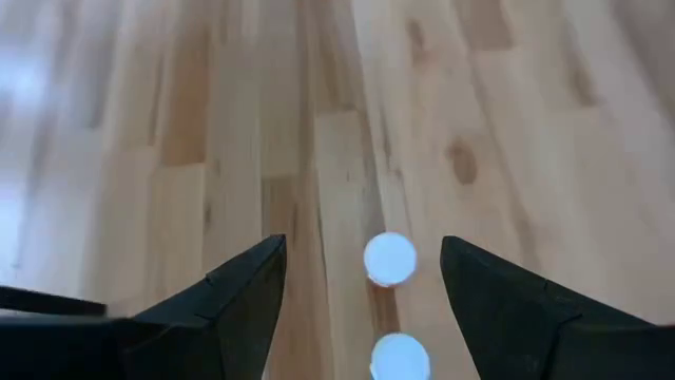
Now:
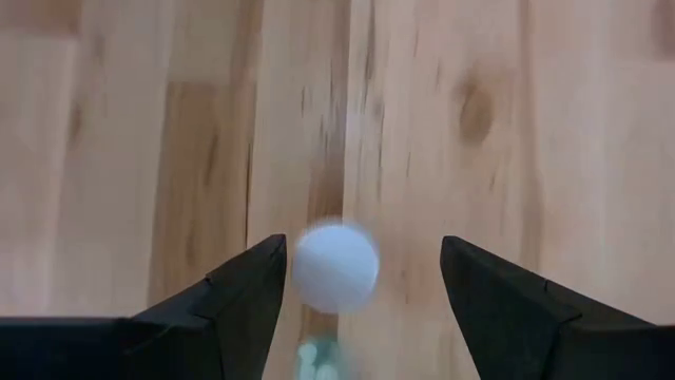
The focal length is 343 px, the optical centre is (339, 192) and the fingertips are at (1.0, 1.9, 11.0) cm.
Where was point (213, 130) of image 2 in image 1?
[294, 207]
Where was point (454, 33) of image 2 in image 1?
[438, 118]
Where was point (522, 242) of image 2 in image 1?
[522, 252]
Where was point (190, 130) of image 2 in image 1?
[278, 208]
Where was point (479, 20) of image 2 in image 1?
[453, 107]
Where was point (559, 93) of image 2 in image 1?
[520, 143]
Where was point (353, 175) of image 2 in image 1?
[390, 219]
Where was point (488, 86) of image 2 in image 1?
[469, 146]
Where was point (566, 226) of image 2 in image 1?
[553, 237]
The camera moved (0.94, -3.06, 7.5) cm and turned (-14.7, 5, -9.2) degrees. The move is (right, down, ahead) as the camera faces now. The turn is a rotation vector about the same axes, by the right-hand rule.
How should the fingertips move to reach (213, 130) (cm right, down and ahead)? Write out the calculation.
Same point in image 1: (294, 207)
Lens distortion: small
Corrected for the turn = (294, 207) rotated by (14.7, -5, 9.2) degrees = (267, 107)
Shift in x = 267 - 213 = 54 px
Pixels from centre = 267 - 339 = -72 px
Depth = (focal length · move right - pixels from centre · move ahead) / shift = (343 · 0.94 - (-72) · 7.5) / 54 = (322.42 - (-540)) / 54 = 862.42 / 54 = 16.0 cm
Right of the camera = (x - centre x) · depth / focal length = (213 - 339) · 16.0 / 343 = -5.9 cm
Down from the camera = (y - centre y) · depth / focal length = (130 - 192) · 16.0 / 343 = -2.9 cm
Offset = (right, down, depth) - fingertips = (-5.9, -2.9, 16.0) - (1.0, 1.9, 11.0) = (-6.9, -4.8, 5.0) cm
Between the fingers? no
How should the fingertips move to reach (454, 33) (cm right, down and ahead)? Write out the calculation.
Same point in image 1: (438, 118)
Lens distortion: small
Corrected for the turn = (438, 118) rotated by (14.7, -5, 9.2) degrees = (432, 38)
Shift in x = 432 - 454 = -22 px
Pixels from centre = 432 - 339 = 93 px
Depth = (focal length · move right - pixels from centre · move ahead) / shift = (343 · 0.94 - 93 · 7.5) / (-22) = (322.42 - 697.5) / (-22) = -375.08 / (-22) = 17.0 cm
Right of the camera = (x - centre x) · depth / focal length = (454 - 339) · 17.0 / 343 = 5.7 cm
Down from the camera = (y - centre y) · depth / focal length = (33 - 192) · 17.0 / 343 = -7.9 cm
Offset = (right, down, depth) - fingertips = (5.7, -7.9, 17.0) - (1.0, 1.9, 11.0) = (4.7, -9.8, 6.0) cm
Between the fingers? no
